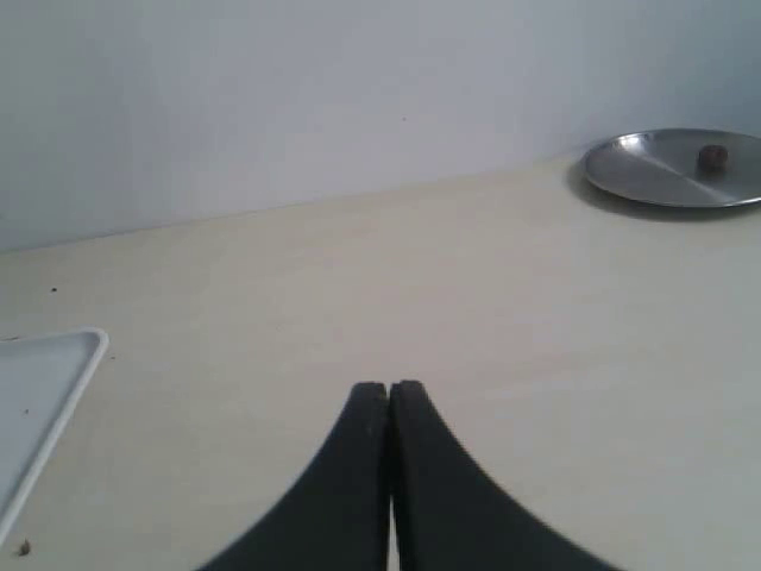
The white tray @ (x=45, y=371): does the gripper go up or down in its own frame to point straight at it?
Down.
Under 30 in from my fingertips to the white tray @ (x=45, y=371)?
Yes.
